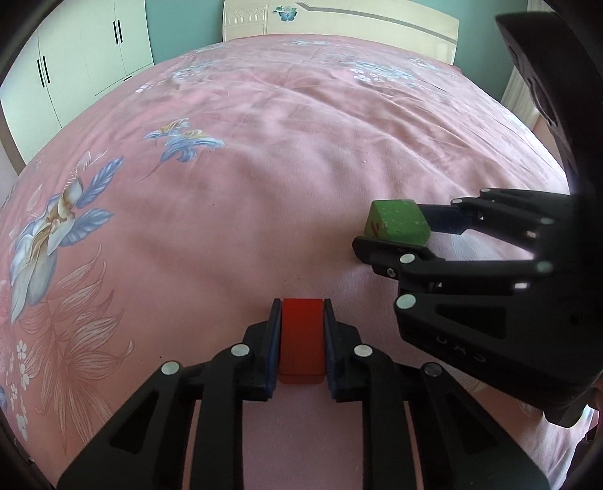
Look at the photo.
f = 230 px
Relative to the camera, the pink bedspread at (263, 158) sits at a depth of 7.1 inches.
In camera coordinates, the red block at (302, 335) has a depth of 3.9 inches.
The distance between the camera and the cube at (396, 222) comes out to 4.7 inches.
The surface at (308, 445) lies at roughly 3.0 inches from the camera.
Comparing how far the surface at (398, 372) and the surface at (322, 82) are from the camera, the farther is the surface at (322, 82).
